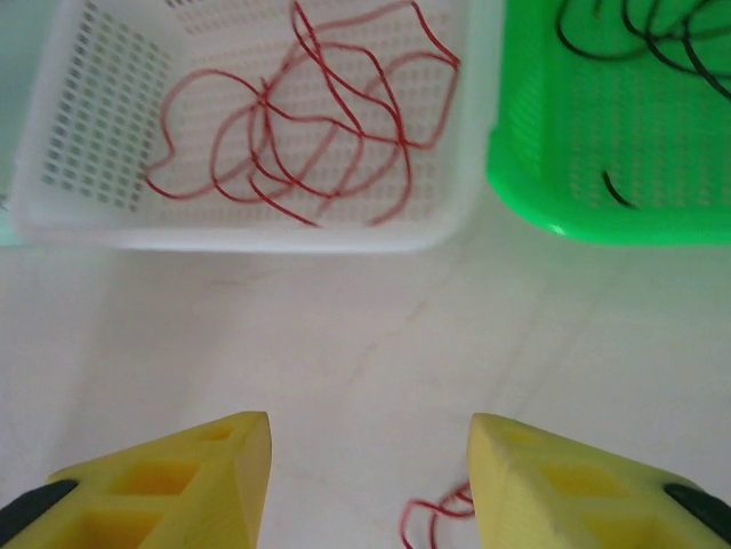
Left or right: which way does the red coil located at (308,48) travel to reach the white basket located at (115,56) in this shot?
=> Left.
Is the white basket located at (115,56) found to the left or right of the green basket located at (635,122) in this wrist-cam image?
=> Left.
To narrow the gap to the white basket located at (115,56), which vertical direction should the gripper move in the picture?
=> Up.
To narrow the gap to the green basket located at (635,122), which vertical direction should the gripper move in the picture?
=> Up.
